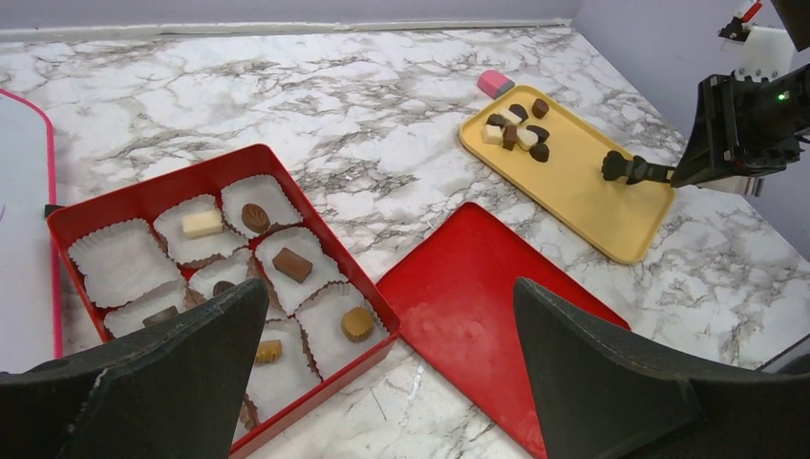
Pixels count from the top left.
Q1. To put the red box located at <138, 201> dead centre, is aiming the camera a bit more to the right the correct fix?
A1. no

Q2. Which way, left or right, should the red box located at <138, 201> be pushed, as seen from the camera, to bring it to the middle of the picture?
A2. right

